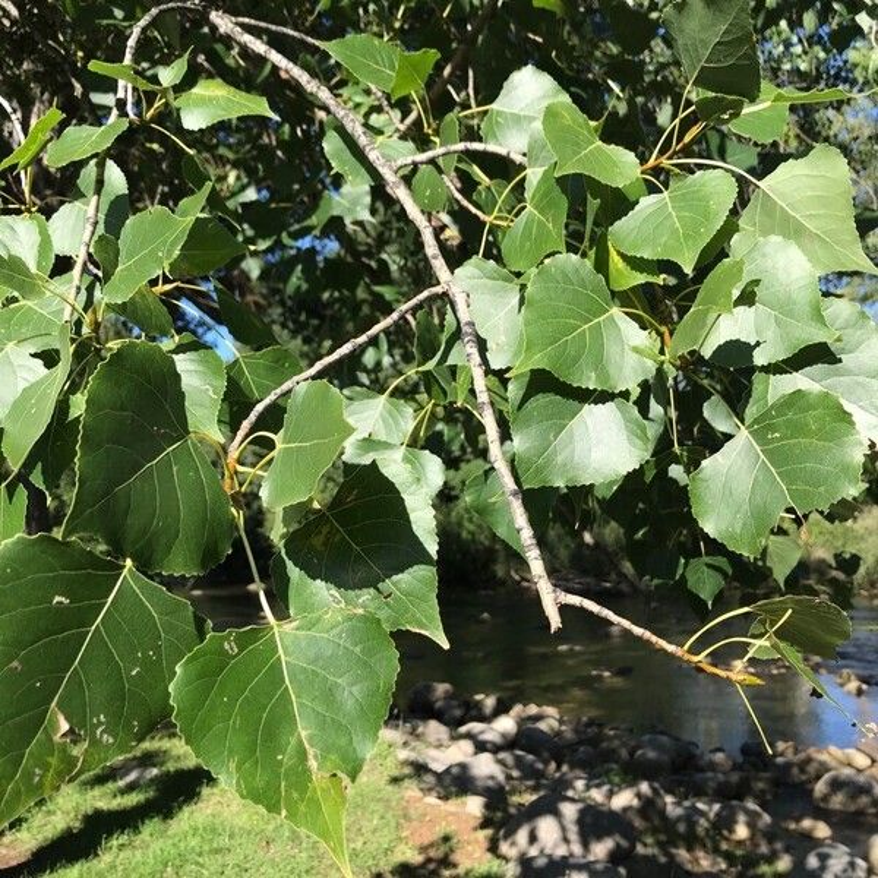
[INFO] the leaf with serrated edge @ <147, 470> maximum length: 8.3 centimeters.
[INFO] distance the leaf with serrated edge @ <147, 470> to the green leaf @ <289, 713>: 10.2 centimeters.
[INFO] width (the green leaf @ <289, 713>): 7.6 centimeters.
